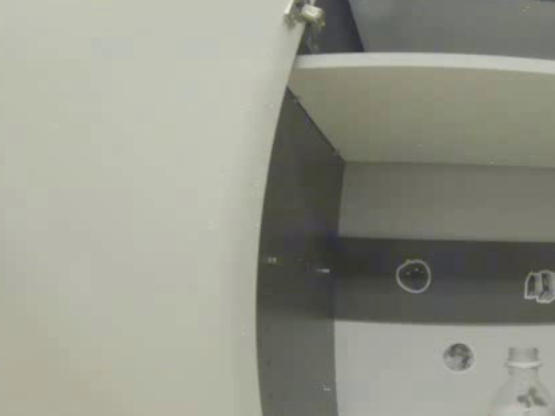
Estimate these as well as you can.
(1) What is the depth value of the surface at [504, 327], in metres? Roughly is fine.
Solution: around 0.46 metres
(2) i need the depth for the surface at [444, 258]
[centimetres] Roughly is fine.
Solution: around 51 centimetres
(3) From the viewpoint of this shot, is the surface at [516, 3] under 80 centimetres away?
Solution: yes
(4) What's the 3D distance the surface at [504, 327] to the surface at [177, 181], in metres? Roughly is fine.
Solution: around 0.45 metres
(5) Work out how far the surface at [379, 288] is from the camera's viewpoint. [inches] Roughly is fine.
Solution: around 21 inches
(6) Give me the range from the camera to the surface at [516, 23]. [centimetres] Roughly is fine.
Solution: around 42 centimetres
